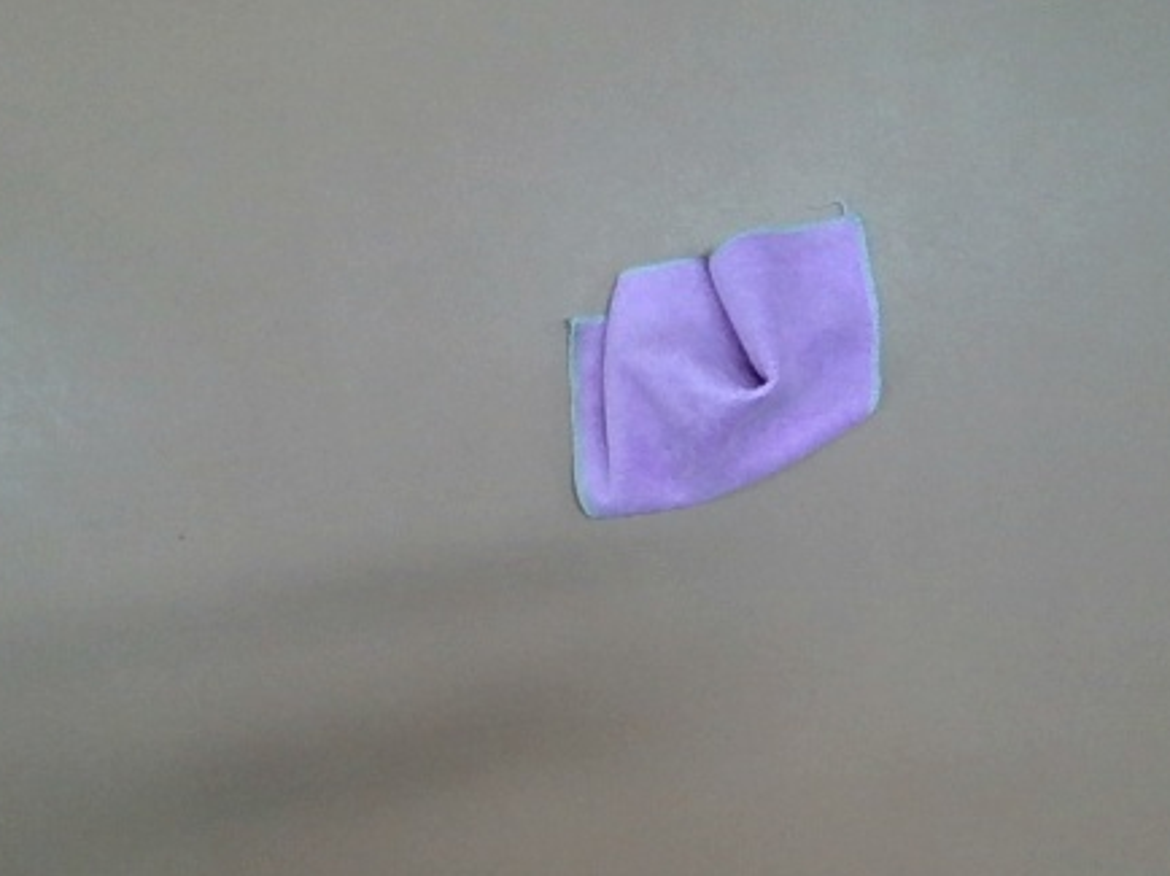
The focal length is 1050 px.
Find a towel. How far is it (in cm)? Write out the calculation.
Position in the image: (729, 362)
Endpoints: (574, 398), (877, 336)
Apparent size = √((877 − 574)² + (398 − 336)²) = 309 px
Physical size ≈ 17.6 cm
Distance from the camera = focal length × physical size ÷ apparent size = 1050 × 17.6 ÷ 309 = 59.8 cm
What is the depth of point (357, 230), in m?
0.59
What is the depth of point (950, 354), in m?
0.60
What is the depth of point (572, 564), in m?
0.62
